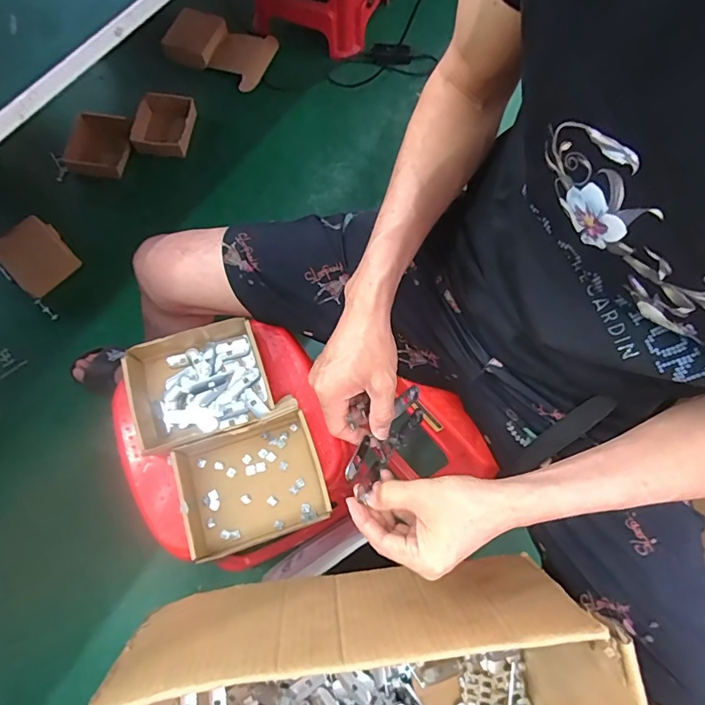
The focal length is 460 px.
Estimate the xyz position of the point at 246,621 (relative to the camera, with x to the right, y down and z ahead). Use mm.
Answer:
(-100, 252, 437)

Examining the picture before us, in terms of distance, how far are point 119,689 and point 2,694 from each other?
82.6 centimetres

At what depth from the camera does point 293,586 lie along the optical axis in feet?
1.64

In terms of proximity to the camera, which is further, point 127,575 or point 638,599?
point 127,575

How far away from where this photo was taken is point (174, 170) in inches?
50.44

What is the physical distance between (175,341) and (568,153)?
0.51 meters

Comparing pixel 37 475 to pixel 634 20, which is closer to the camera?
pixel 634 20

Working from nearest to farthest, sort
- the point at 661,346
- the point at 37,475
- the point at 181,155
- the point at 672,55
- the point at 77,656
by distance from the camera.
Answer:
the point at 672,55
the point at 661,346
the point at 77,656
the point at 37,475
the point at 181,155

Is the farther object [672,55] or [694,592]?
[694,592]

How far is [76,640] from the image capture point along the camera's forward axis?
94.6 cm

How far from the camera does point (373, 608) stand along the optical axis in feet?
1.47

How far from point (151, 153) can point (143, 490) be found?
1003 millimetres

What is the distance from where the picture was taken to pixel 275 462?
601mm

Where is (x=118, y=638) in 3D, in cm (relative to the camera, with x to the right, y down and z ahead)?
(-47.3, 57.9, 94.2)

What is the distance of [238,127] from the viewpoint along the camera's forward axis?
1.34 m

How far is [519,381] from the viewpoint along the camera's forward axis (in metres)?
0.48

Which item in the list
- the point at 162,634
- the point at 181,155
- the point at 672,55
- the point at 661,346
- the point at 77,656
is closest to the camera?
the point at 672,55

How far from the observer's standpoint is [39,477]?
1.09 m

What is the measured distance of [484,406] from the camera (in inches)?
21.06

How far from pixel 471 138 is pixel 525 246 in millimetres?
120

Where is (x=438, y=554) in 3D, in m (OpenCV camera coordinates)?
(0.071, 0.168, 0.389)

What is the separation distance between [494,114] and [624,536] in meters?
0.45

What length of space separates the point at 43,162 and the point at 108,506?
911 mm
